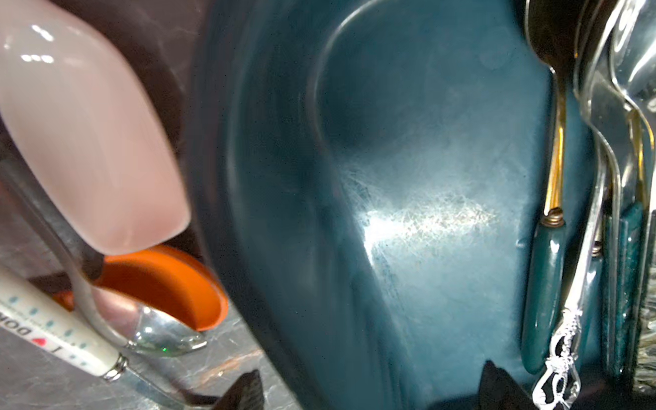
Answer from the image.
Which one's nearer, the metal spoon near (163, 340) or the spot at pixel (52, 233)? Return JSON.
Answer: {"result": "spot at pixel (52, 233)"}
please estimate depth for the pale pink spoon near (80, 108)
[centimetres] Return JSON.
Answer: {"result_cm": 9.8}
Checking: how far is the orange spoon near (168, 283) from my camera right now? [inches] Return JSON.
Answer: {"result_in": 4.8}
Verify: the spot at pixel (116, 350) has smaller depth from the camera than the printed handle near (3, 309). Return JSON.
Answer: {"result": false}
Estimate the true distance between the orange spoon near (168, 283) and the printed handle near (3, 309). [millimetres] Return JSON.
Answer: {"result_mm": 43}
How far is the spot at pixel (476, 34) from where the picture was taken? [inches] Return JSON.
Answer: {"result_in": 3.9}
